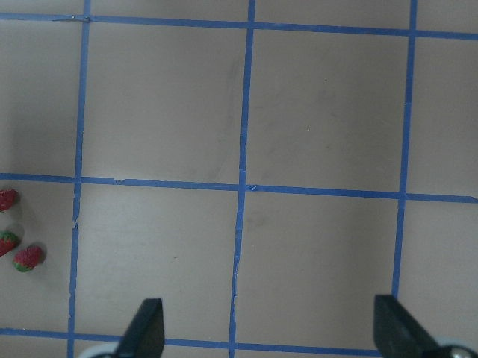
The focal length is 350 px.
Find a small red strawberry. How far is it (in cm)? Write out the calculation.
Position in the image: (30, 256)
Endpoints: (21, 250), (34, 265)
Span in pixels = √((34 − 21)² + (265 − 250)²) = 20 px
Real span ≈ 2.9 cm
Distance = focal length × real span ÷ span in pixels = 350 × 2.9 ÷ 20 = 50.8 cm
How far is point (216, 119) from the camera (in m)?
0.511
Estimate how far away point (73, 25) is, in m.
0.508
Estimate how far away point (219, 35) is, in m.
0.506
